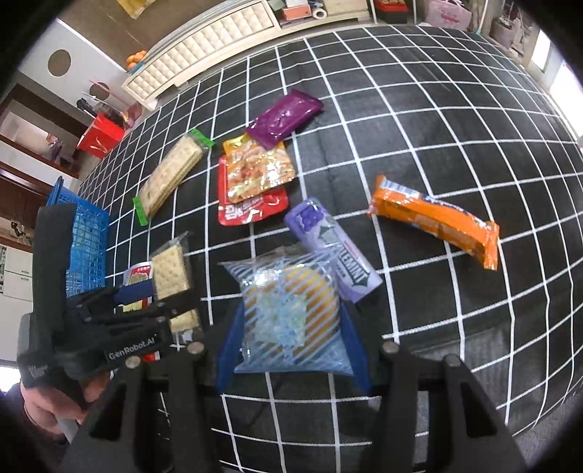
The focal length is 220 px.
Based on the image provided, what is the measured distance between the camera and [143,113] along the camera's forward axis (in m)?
1.35

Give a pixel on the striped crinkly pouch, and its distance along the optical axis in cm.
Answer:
(288,308), 10.7 cm

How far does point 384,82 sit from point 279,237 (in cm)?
21.1

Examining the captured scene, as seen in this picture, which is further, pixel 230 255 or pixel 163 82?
pixel 163 82

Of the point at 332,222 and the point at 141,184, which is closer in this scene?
the point at 332,222

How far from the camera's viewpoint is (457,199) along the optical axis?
140mm

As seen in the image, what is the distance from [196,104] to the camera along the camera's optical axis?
28.2 cm

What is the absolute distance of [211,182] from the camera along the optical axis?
0.730ft

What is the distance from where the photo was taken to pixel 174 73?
1.02 meters

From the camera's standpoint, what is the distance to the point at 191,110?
0.926ft

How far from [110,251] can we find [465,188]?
47.1 cm

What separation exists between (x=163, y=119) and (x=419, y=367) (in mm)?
474

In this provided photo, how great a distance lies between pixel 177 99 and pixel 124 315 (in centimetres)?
40.3

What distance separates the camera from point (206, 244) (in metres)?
0.21

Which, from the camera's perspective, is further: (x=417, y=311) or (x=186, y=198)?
(x=186, y=198)

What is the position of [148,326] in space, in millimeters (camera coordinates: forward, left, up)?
(107, 86, -47)

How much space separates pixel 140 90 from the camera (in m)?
1.04

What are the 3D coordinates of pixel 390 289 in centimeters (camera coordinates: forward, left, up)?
(14.6, -7.0, -3.0)
